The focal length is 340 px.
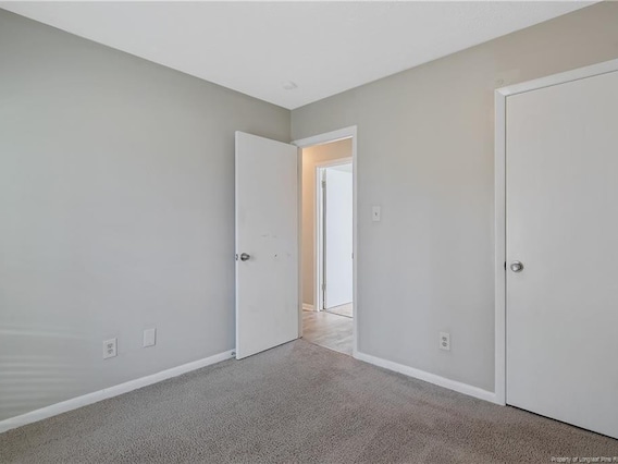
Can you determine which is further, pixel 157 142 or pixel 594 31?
pixel 157 142

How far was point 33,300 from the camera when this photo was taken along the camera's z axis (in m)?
2.08

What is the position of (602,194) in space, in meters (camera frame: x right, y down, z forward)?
(1.61, -0.21, 1.80)

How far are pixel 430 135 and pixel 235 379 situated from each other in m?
2.38

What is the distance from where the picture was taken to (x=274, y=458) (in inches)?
67.3

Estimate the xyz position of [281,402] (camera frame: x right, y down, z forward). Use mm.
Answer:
(-183, 1138, 2261)

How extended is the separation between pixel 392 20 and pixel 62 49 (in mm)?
2058

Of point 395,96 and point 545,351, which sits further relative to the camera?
point 395,96

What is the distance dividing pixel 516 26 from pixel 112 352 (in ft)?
11.1

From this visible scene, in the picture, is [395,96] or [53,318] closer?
[53,318]

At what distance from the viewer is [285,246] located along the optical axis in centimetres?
341

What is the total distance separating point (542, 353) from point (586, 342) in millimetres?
243

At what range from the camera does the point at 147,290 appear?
255cm

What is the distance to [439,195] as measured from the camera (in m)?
2.46

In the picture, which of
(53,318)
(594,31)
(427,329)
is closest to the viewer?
(594,31)

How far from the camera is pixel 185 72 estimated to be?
2.74 metres

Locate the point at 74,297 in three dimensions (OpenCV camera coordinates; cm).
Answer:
(-151, 42, 222)

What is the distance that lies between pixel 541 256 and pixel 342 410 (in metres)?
1.56

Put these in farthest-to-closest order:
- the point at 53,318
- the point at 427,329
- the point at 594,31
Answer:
the point at 427,329 → the point at 53,318 → the point at 594,31

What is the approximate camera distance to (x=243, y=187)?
9.87ft

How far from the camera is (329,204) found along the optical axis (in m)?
4.72

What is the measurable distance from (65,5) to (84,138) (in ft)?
2.43

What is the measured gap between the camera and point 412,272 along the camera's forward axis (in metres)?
2.61
